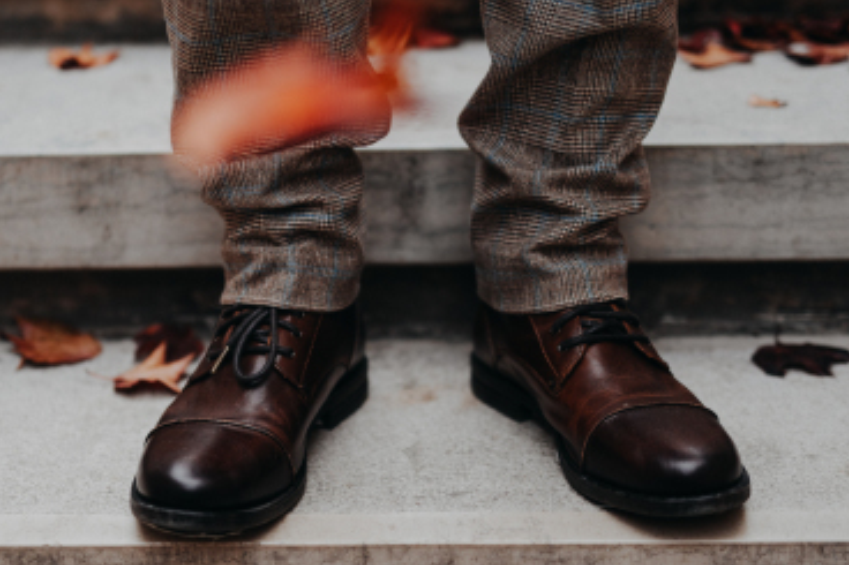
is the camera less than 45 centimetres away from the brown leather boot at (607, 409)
nope
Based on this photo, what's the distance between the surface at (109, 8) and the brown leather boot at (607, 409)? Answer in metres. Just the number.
0.635
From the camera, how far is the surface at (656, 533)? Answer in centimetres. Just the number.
72.1
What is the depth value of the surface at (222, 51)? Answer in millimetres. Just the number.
745
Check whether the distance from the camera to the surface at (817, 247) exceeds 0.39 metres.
yep
